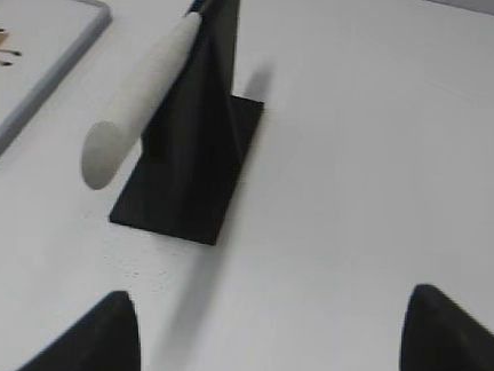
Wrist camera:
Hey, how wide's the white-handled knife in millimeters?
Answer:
21 millimeters
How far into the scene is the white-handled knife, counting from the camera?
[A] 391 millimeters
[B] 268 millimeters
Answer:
[B]
